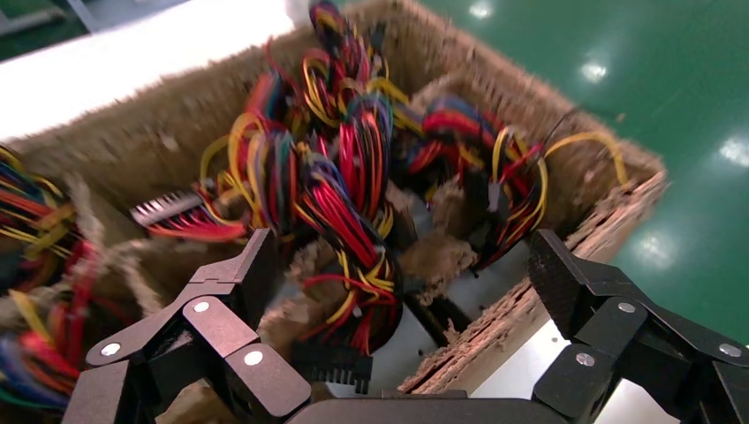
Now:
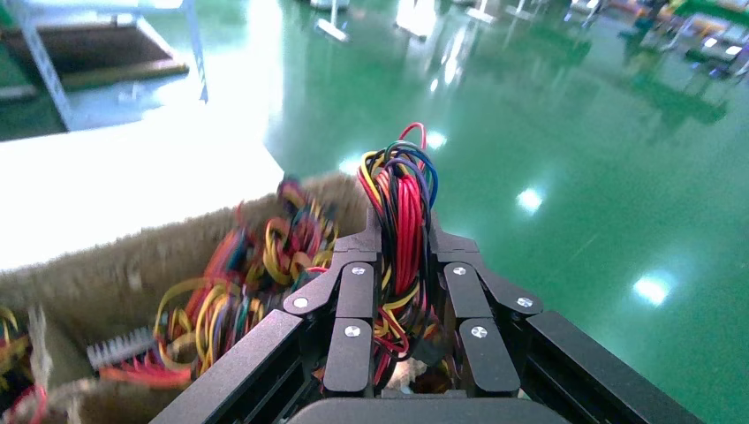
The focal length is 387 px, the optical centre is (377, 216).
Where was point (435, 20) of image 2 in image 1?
out of view
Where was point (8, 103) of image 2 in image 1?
[40, 28]
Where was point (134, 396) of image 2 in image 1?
[192, 251]
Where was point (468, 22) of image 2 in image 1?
out of view
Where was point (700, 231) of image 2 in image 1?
out of view
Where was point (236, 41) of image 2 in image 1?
out of view
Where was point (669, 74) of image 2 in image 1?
out of view
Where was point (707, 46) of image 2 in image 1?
out of view
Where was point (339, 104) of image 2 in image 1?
out of view
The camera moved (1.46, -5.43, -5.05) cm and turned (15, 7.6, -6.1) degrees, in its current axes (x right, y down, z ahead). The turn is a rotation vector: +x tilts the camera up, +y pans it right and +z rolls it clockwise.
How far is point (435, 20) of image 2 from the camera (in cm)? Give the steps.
In image 1: out of view, so can't triangulate
Estimated depth ≈ 387.1 cm
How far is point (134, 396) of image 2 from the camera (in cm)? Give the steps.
In image 1: (192, 251)
Lens distortion: small
Corrected for the turn = (192, 251) rotated by (-15, -7.6, 6.1) degrees = (102, 339)
Parallax in y = 339 - 396 = -57 px
Pixels from centre = 339 - 216 = 123 px
Depth = (focal length × move down - pixels from centre × move ahead) / parallax = (387 × (-5.43) - 123 × (-5.05)) / (-57) = (-2101.41 - (-621.15)) / (-57) = -1480.26 / (-57) = 26.0 cm
